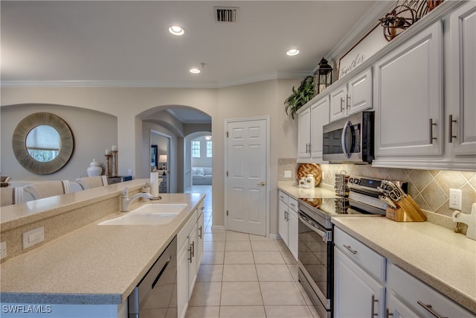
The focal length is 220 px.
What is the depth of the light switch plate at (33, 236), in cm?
106.2
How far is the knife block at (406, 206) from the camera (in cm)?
153.5
